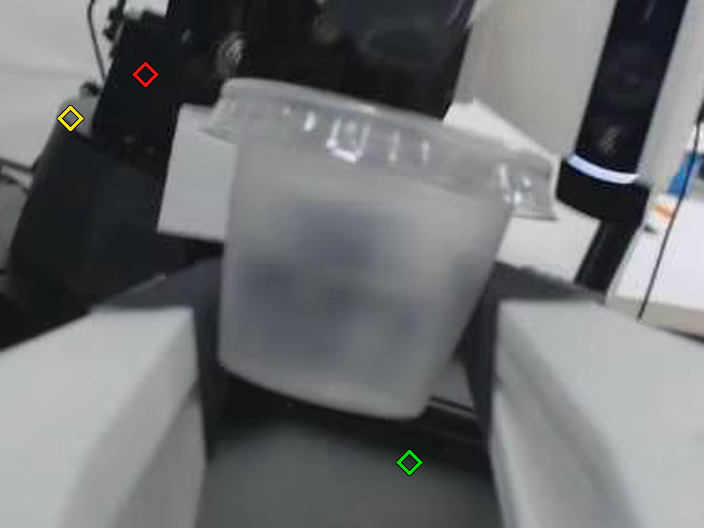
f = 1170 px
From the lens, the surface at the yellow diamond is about 546 millimeters away.
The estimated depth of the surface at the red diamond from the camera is 531 millimeters.
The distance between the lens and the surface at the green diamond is 567 millimeters.
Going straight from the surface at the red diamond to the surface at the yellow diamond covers 44 millimeters.
